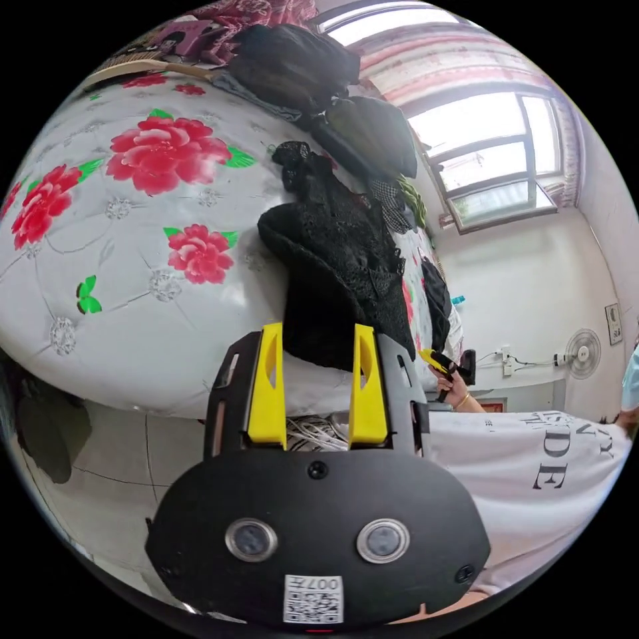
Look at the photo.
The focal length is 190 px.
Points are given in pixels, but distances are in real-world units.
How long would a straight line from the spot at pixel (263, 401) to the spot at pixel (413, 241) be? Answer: 1.38 m or so.
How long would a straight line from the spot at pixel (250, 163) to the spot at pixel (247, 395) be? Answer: 0.37 m or so.
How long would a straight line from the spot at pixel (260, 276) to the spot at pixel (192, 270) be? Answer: 0.09 m or so.
